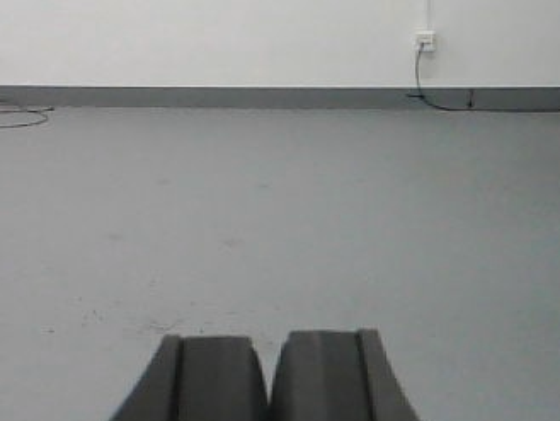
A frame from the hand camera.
Depth comparison of the spot at [523, 249] and the spot at [63, 65]: the farther is the spot at [63, 65].
From the viewpoint of this photo, the spot at [55, 416] is 1.62m away.
The direct distance between the spot at [523, 249] and the spot at [298, 271] works out to 0.61m.
The spot at [157, 415] sits 0.12m from the camera.
